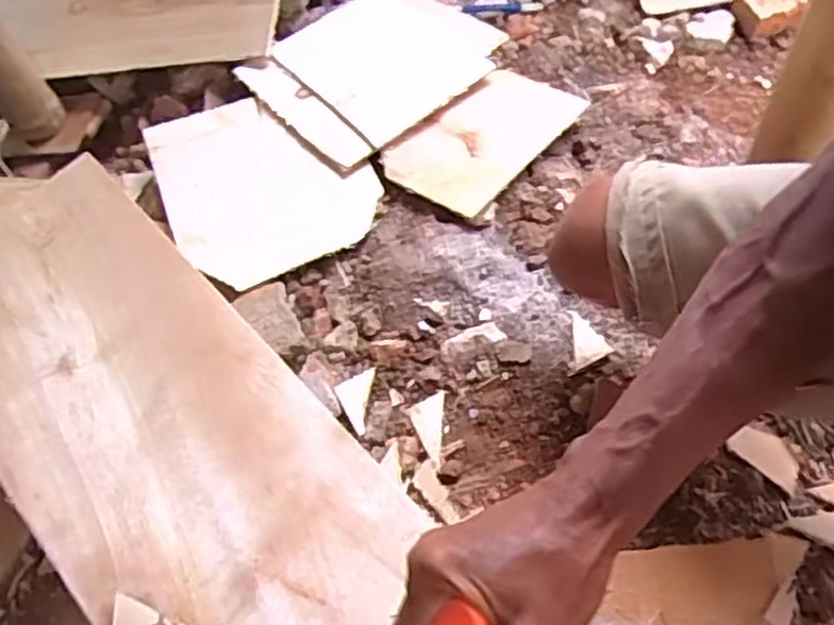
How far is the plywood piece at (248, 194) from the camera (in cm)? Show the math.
Edges: (168, 225), (371, 165)
Physical size ≈ 22.7 cm
Size in pixels = √((371 − 168)² + (225 − 165)²) = 212 px
Focal length ≈ 750 px
Distance from the camera = focal length × physical size ÷ size in pixels = 750 × 22.7 ÷ 212 = 80.3 cm
